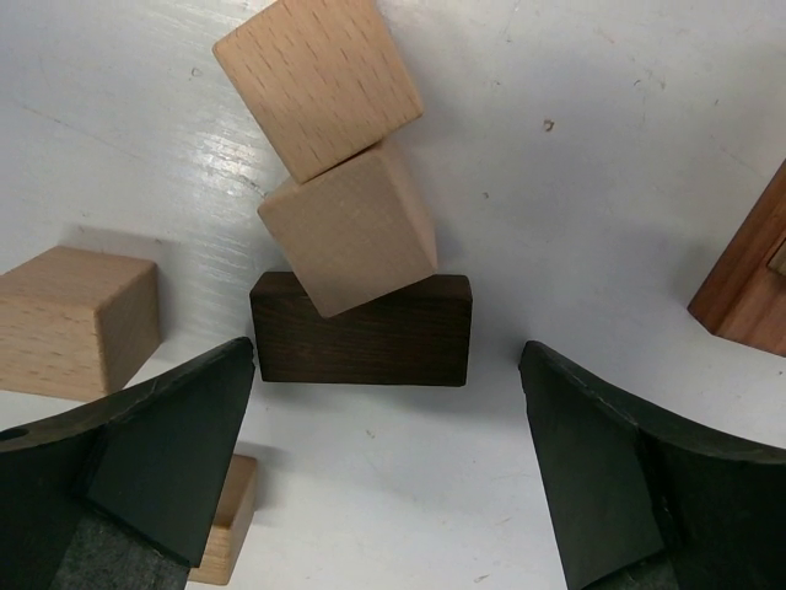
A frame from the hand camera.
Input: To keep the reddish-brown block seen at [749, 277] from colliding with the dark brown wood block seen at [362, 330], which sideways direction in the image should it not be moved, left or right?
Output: left
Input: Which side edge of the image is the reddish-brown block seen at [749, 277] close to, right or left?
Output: right
